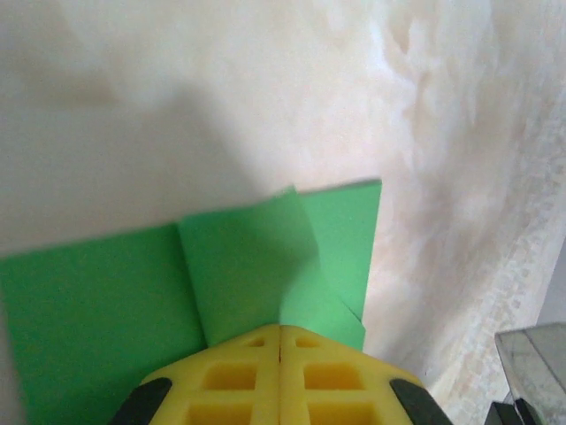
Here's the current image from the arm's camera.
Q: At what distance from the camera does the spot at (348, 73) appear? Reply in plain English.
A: That's 87 mm.
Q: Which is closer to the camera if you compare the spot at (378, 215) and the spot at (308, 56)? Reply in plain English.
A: Going with the spot at (308, 56).
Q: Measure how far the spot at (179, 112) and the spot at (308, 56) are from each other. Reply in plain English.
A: I'd say 34 mm.
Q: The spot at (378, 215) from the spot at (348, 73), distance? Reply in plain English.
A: About 48 mm apart.
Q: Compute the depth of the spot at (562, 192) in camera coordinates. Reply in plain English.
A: Roughly 368 mm.
